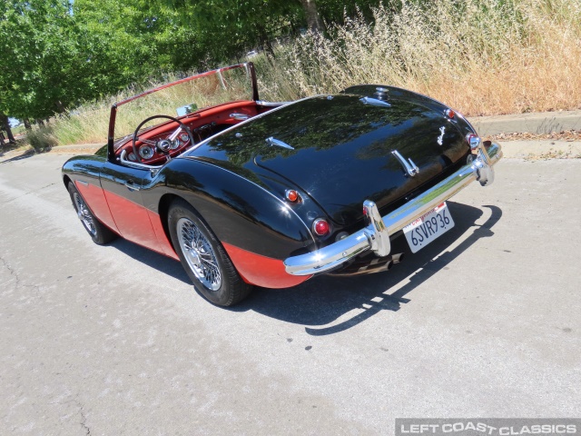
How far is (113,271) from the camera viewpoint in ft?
16.1

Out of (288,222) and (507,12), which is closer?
(288,222)

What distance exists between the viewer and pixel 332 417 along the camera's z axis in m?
2.36

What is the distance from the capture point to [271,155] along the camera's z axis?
10.5 ft

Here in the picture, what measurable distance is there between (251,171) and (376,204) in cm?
75

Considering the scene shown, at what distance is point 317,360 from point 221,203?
1030 millimetres

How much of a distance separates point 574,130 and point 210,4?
583 centimetres

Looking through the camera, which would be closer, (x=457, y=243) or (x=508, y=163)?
(x=457, y=243)

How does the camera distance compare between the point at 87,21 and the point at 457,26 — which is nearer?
the point at 457,26

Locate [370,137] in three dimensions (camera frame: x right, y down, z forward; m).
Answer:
(0.51, -0.51, 3.34)

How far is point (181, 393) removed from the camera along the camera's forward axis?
2852mm

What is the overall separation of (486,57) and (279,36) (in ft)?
28.7

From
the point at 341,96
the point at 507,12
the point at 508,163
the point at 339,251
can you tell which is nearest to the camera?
the point at 339,251

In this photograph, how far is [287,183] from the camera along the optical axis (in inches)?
114

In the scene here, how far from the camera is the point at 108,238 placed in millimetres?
5656

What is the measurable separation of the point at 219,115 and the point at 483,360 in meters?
3.17

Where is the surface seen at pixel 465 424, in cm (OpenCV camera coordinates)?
(71, 84, 212)

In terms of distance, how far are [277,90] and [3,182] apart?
28.7 ft

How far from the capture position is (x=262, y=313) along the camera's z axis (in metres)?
3.46

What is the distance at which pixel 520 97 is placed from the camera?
5828mm

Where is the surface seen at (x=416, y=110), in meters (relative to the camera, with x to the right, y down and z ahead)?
(0.90, -0.77, 3.76)

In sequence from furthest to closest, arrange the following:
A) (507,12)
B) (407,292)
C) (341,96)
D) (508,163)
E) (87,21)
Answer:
(87,21) > (507,12) > (508,163) > (341,96) > (407,292)

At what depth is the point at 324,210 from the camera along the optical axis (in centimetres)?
282
